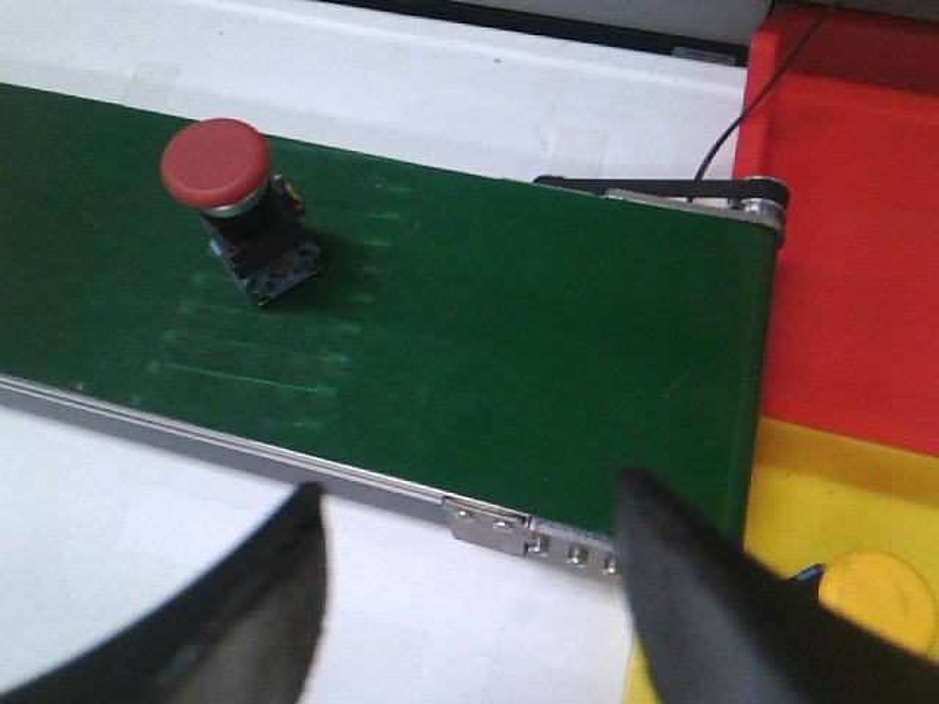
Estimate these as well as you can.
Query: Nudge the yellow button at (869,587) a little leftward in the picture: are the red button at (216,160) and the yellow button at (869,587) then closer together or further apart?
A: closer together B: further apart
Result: A
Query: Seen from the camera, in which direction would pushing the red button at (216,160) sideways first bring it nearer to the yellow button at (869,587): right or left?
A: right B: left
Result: A
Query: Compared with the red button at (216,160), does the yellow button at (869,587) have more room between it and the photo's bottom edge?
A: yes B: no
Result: B
